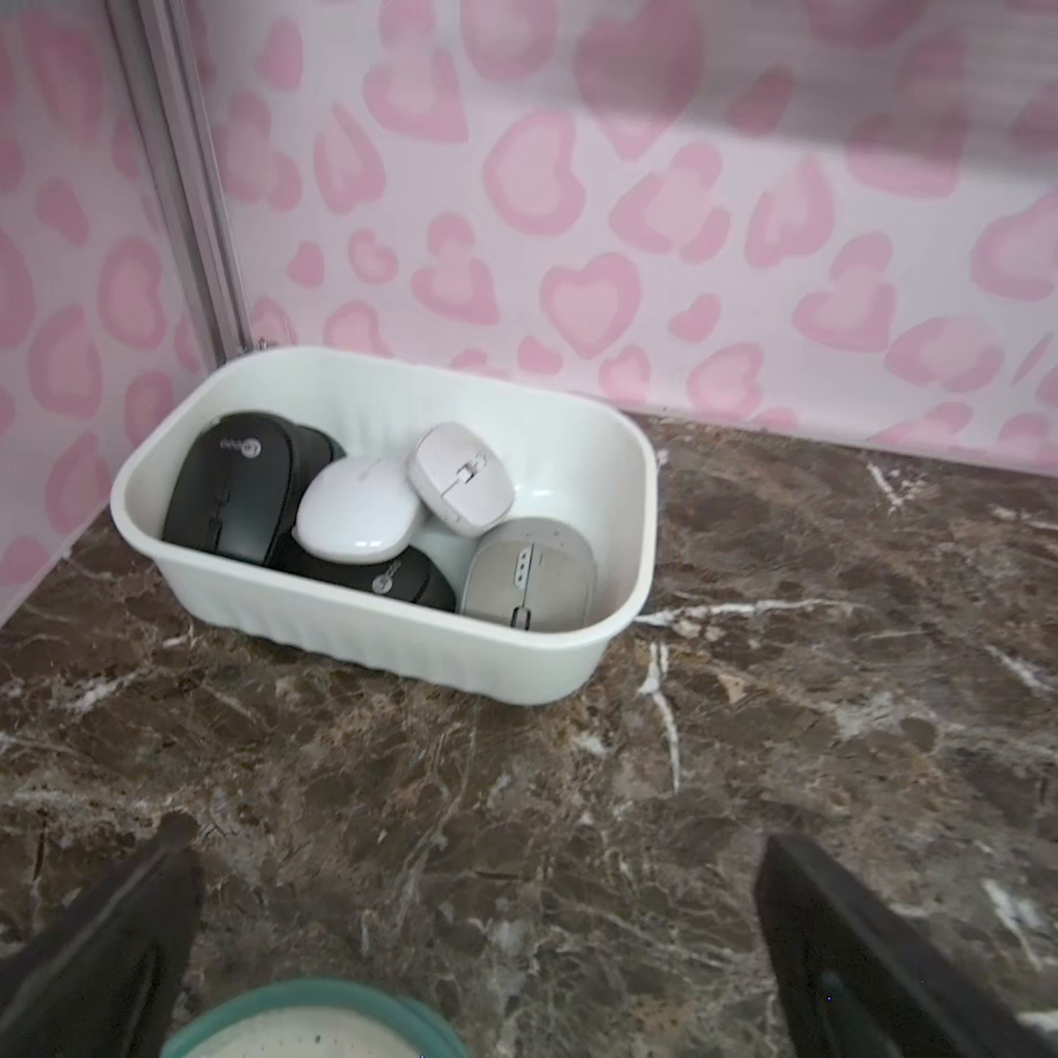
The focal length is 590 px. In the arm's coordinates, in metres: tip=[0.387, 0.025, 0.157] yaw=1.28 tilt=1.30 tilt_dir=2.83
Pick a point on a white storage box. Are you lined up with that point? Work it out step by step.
White storage box: pixel (383, 646)
Going straight down, the gripper lands at: (460, 1047)
Offset right in the picture ≈ -0.036 m
Offset up in the picture ≈ 0.123 m
Picture right, in the arm's axes = (cos(yaw), sin(yaw)) = (cos(1.28), sin(1.28)) = (0.287, 0.958)
Picture up, in the arm's axes = (-sin(yaw), cos(yaw)) = (-0.958, 0.287)
Move = offset right × picture right + offset up × picture up = -0.036 × (0.287, 0.958) + 0.123 × (-0.958, 0.287) = (-0.128, 0.001) m
New position = tip + move = (0.387, 0.025) + (-0.128, 0.001) = (0.259, 0.026) m
Distance to move = √((-0.128)² + 0.001²) = 0.128 m
Lined up (within 0.02 m)? 0.128 ≥ 0.02, so no
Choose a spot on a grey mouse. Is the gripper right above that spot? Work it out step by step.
Grey mouse: pixel (530, 571)
Going straight down, the gripper lands at: (460, 1047)
Offset right in the picture ≈ 0.031 m
Offset up in the picture ≈ 0.159 m
Picture right, in the arm's axes = (cos(yaw), sin(yaw)) = (cos(1.28), sin(1.28)) = (0.287, 0.958)
Picture up, in the arm's axes = (-sin(yaw), cos(yaw)) = (-0.958, 0.287)
Move = offset right × picture right + offset up × picture up = 0.031 × (0.287, 0.958) + 0.159 × (-0.958, 0.287) = (-0.143, 0.075) m
New position = tip + move = (0.387, 0.025) + (-0.143, 0.075) = (0.244, 0.100) m
Distance to move = √((-0.143)² + 0.075²) = 0.161 m
Lined up (within 0.02 m)? 0.161 ≥ 0.02, so no
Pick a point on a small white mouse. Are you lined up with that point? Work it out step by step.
Small white mouse: pixel (462, 477)
Going straight down, the gripper lands at: (460, 1047)
Offset right in the picture ≈ -0.004 m
Offset up in the picture ≈ 0.193 m
Picture right, in the arm's axes = (cos(yaw), sin(yaw)) = (cos(1.28), sin(1.28)) = (0.287, 0.958)
Picture up, in the arm's axes = (-sin(yaw), cos(yaw)) = (-0.958, 0.287)
Move = offset right × picture right + offset up × picture up = -0.004 × (0.287, 0.958) + 0.193 × (-0.958, 0.287) = (-0.186, 0.052) m
New position = tip + move = (0.387, 0.025) + (-0.186, 0.052) = (0.201, 0.077) m
Distance to move = √((-0.186)² + 0.052²) = 0.193 m
Lined up (within 0.02 m)? 0.193 ≥ 0.02, so no
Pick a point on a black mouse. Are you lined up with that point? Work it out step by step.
Black mouse: pixel (237, 486)
Going straight down, the gripper lands at: (460, 1047)
Offset right in the picture ≈ -0.115 m
Offset up in the picture ≈ 0.195 m
Picture right, in the arm's axes = (cos(yaw), sin(yaw)) = (cos(1.28), sin(1.28)) = (0.287, 0.958)
Picture up, in the arm's axes = (-sin(yaw), cos(yaw)) = (-0.958, 0.287)
Move = offset right × picture right + offset up × picture up = -0.115 × (0.287, 0.958) + 0.195 × (-0.958, 0.287) = (-0.220, -0.054) m
New position = tip + move = (0.387, 0.025) + (-0.220, -0.054) = (0.167, -0.029) m
Distance to move = √((-0.220)² + (-0.054)²) = 0.227 m
Lined up (within 0.02 m)? 0.227 ≥ 0.02, so no
